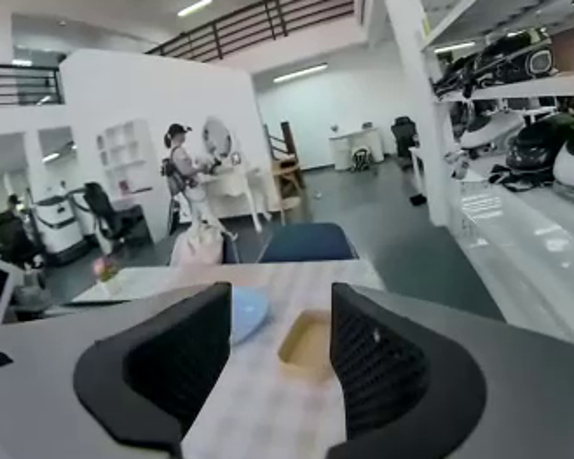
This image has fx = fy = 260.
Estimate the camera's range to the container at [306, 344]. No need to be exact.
Depth: 58 centimetres.
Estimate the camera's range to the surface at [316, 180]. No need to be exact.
The depth is 485 centimetres.
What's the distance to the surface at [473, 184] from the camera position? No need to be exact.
Somewhere near 195 centimetres.
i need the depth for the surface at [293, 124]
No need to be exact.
Maybe 520 centimetres.
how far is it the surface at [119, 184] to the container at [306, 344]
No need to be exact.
It's about 439 centimetres.
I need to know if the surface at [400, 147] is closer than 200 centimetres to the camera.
no
